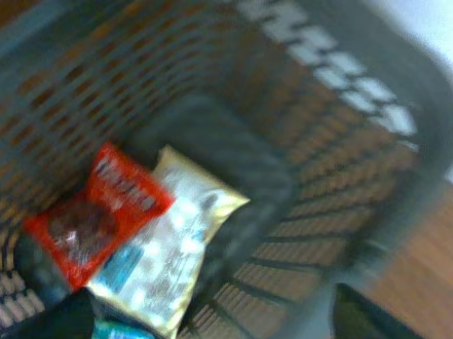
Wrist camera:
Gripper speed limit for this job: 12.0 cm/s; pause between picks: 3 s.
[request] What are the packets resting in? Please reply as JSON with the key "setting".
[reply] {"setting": "a dark grey basket with slotted sides"}
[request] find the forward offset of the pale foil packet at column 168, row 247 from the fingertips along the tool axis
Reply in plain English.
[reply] In the gripper's forward direction, the gap from the tips to the pale foil packet at column 168, row 247 measures 27 cm.
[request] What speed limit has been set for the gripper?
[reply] 12.0 cm/s
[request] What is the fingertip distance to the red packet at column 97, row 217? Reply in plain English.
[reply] The red packet at column 97, row 217 is located 35 cm from the end effector's fingertips.
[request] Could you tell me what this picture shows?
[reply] It is a blurry view down into a dark slotted basket holding a few packets, including a red one and a pale one, with a brown surface visible outside.
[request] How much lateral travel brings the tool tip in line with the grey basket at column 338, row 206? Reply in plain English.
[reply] The left-right offset of the grey basket at column 338, row 206 with respect to the end effector is 13 cm right.
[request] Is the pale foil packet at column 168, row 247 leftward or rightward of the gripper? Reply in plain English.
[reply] In the photo, the pale foil packet at column 168, row 247 is found to the left of the gripper.
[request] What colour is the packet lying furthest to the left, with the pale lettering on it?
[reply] It is red.
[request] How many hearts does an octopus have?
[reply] An octopus has three hearts.
